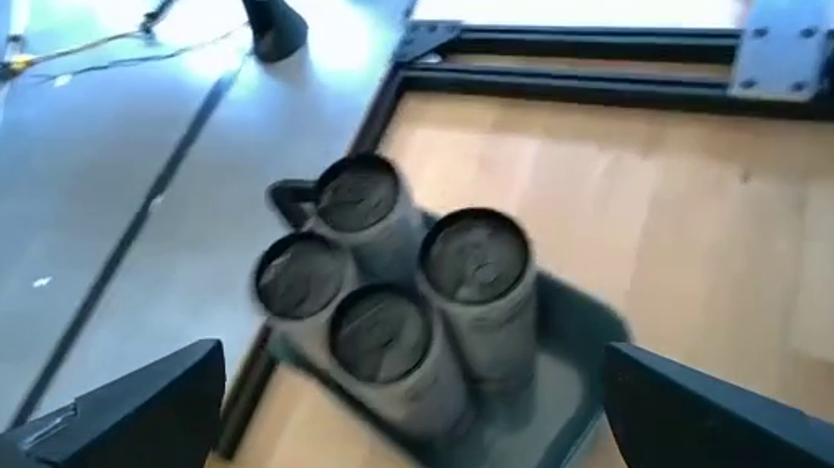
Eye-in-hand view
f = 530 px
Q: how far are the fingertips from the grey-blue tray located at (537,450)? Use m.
About 0.286 m.
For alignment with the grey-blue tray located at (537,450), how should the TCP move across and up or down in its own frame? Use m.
Right by 0.116 m, then down by 0.175 m.
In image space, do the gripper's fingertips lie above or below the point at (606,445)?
Above.
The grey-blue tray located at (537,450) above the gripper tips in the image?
No.
